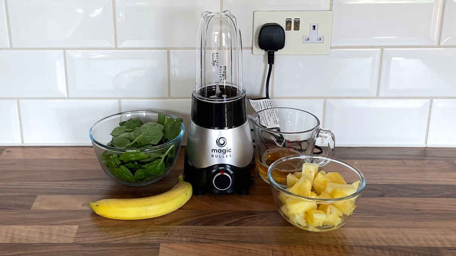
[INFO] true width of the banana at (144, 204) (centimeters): 3.1
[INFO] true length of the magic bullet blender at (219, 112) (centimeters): 28.4
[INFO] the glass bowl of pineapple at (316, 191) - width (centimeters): 13.4
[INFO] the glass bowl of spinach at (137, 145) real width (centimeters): 14.1
